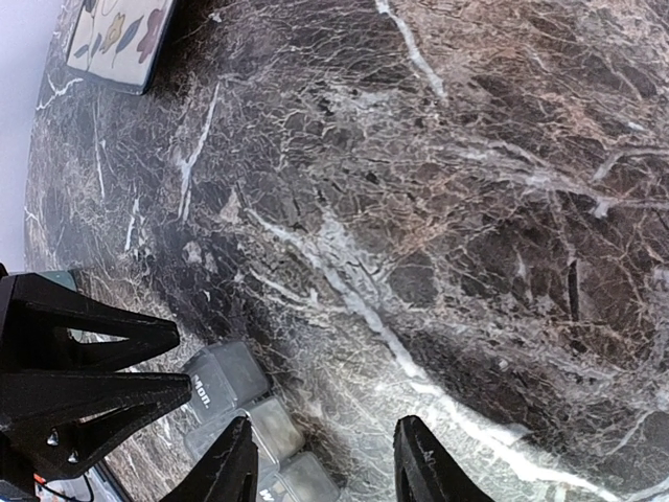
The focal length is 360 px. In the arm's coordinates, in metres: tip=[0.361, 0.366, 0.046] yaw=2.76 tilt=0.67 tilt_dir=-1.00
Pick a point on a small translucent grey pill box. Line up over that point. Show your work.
Small translucent grey pill box: pixel (228, 379)
Going straight down, the gripper lands at: (374, 392)
Error right in the image ≈ -0.052 m
Error up in the image ≈ -0.002 m
Image right, in the arm's axes = (cos(yaw), sin(yaw)) = (cos(2.76), sin(2.76)) = (-0.928, 0.372)
Image up, in the arm's axes = (-sin(yaw), cos(yaw)) = (-0.372, -0.928)
Move = error right × image right + error up × image up = -0.052 × (-0.928, 0.372) + (-0.002) × (-0.372, -0.928) = (0.049, -0.017) m
Goal = tip + move = (0.361, 0.366) + (0.049, -0.017) = (0.410, 0.349) m
Distance to move = √(0.049² + (-0.017)²) = 0.052 m
Lined up before the move (within 0.02 m)? 0.052 ≥ 0.02, so no
